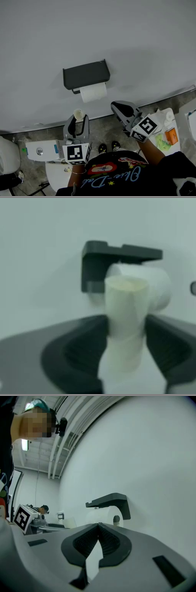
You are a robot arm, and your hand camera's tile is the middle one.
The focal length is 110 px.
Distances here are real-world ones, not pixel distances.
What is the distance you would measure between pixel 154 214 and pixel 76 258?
0.288 meters

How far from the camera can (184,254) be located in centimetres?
31.3

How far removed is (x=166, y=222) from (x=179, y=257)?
140 mm

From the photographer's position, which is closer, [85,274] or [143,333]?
[143,333]

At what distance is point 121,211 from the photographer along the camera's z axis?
0.245m

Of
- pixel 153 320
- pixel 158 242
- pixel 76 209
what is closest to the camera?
pixel 153 320

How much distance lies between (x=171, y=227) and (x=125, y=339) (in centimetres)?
39.7

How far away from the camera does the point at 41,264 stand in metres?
0.236

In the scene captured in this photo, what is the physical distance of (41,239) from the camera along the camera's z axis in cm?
22.5

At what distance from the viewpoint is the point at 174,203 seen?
268 millimetres

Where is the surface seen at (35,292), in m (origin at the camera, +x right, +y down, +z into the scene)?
(-0.137, -0.002, 0.246)

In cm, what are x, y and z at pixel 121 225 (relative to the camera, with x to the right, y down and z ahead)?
(5.9, -18.5, 25.3)

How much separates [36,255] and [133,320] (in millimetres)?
237

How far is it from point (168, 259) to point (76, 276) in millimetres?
285

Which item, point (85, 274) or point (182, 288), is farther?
point (182, 288)

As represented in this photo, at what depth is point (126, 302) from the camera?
0.088 metres

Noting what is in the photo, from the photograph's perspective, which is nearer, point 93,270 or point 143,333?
point 143,333

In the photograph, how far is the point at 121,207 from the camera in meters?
0.242

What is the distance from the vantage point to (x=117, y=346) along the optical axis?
0.116 meters

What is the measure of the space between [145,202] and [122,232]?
0.152 meters

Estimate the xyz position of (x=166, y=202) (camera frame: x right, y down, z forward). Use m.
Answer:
(0.241, -0.334, 0.262)

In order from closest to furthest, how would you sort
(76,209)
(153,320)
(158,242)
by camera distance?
1. (153,320)
2. (76,209)
3. (158,242)

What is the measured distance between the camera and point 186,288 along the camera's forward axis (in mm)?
338
